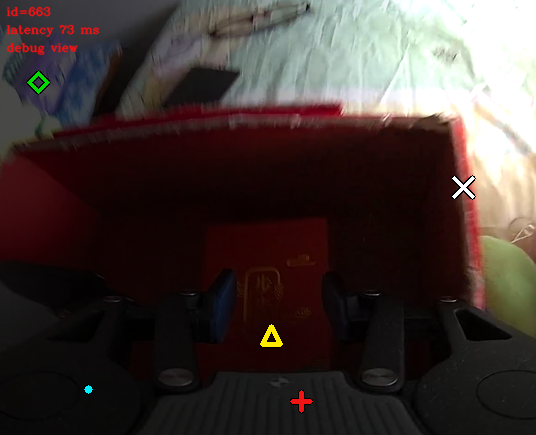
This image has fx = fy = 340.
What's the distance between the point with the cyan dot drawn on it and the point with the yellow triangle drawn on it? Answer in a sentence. Measured in 3D, the distance from the point with the cyan dot drawn on it to the point with the yellow triangle drawn on it is 12.6 cm.
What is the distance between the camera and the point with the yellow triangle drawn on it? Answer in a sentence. The point with the yellow triangle drawn on it sits 17.0 cm from the camera.
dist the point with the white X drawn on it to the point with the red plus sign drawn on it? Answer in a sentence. From the point with the white X drawn on it to the point with the red plus sign drawn on it it is 9.6 cm.
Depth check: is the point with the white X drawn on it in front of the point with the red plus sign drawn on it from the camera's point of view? Nope
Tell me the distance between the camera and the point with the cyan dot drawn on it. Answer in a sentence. From the look of it, the point with the cyan dot drawn on it is 5.2 cm from the camera.
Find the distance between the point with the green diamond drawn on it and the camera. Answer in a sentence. Along the camera's viewing axis, the point with the green diamond drawn on it is 40.9 cm out.
